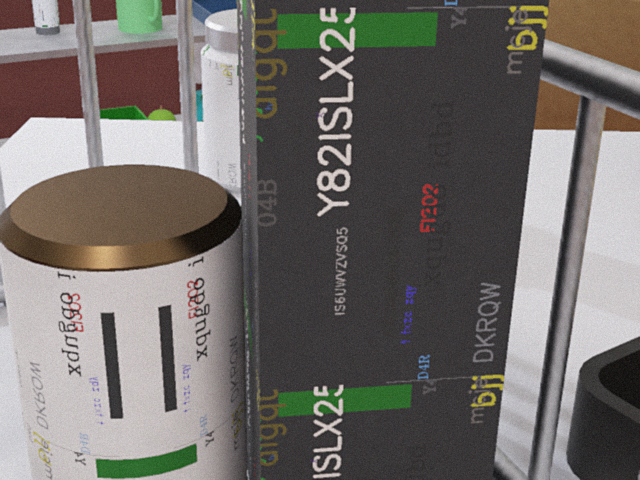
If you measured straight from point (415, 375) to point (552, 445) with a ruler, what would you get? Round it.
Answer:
About 3 inches
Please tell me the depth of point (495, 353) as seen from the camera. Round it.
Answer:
About 10 inches
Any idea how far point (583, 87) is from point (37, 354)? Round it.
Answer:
About 6 inches
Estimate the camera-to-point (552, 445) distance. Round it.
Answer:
About 12 inches
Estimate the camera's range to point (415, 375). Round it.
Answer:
About 10 inches
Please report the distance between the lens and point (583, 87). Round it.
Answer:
About 10 inches
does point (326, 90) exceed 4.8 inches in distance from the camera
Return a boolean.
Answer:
True
